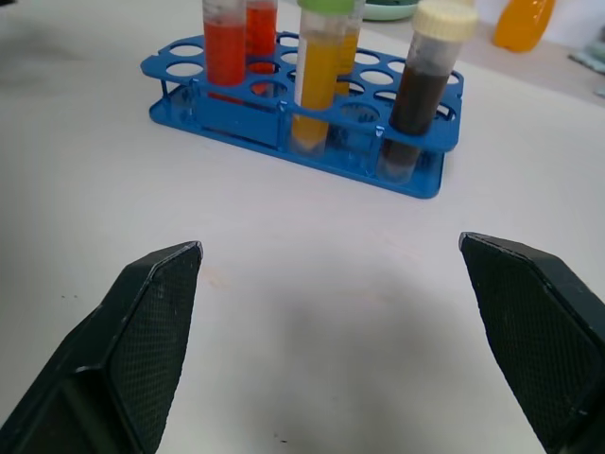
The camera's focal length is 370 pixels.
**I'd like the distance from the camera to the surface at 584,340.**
The surface at 584,340 sits about 59 mm away.

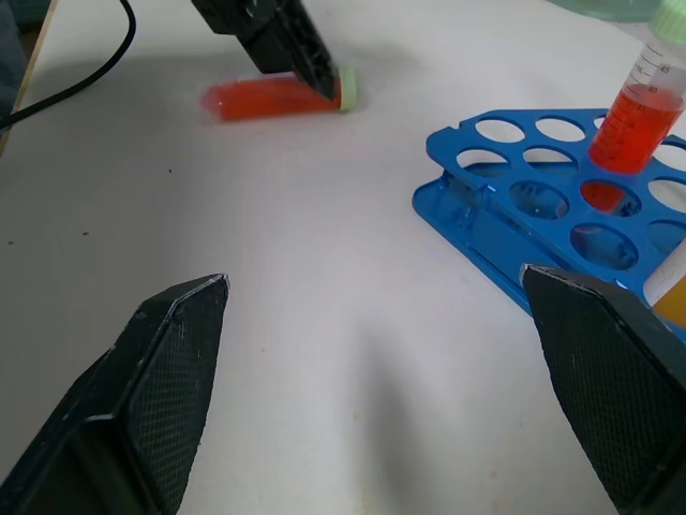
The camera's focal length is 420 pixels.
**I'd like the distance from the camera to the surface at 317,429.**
The surface at 317,429 sits about 171 mm away.

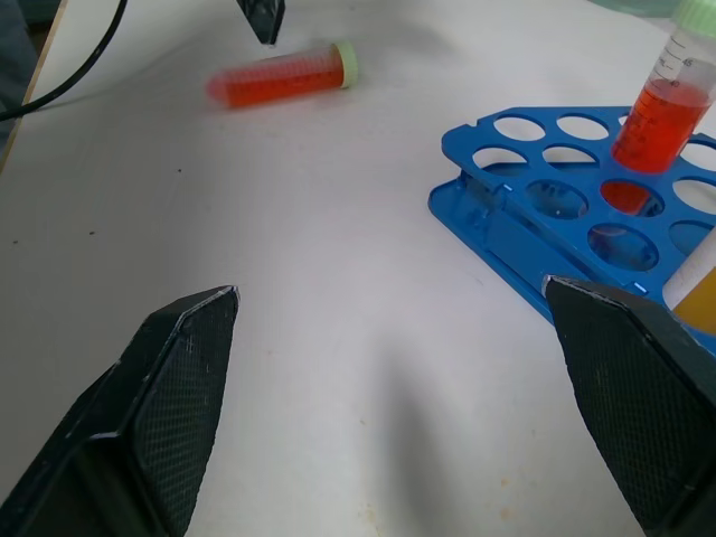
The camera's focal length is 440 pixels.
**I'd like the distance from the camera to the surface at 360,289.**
The surface at 360,289 sits about 221 mm away.

